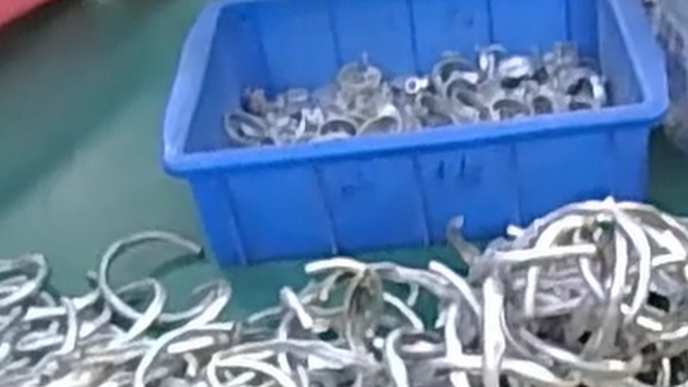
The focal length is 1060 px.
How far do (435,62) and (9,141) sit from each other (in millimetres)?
279

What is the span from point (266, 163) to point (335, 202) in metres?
0.039

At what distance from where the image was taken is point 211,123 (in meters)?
0.576

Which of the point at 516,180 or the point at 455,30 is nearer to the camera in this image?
the point at 516,180

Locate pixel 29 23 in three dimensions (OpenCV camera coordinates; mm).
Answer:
(-236, -128, 822)

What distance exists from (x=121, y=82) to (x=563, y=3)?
0.309 metres

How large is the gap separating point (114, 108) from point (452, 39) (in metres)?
0.236

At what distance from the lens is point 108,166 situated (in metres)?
0.674

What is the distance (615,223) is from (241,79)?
1.070 ft

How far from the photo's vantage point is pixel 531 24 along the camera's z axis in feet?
2.074

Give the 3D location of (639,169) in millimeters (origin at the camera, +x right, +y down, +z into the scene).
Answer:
(143, -12, 506)

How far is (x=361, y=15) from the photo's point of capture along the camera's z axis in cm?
63.2

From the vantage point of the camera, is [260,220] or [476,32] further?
[476,32]

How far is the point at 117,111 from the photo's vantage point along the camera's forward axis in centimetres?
72.2

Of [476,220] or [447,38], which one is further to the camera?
[447,38]

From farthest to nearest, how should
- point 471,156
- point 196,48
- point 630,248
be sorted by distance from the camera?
point 196,48 > point 471,156 > point 630,248

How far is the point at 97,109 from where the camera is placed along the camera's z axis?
0.725m

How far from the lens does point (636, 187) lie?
51.0 cm

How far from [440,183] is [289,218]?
0.078 meters

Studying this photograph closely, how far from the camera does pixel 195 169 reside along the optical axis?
513 mm

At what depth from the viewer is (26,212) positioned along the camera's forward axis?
642 millimetres

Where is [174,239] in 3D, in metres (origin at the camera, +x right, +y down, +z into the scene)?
(-0.089, 0.024, 0.565)

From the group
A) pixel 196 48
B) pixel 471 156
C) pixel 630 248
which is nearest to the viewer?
pixel 630 248
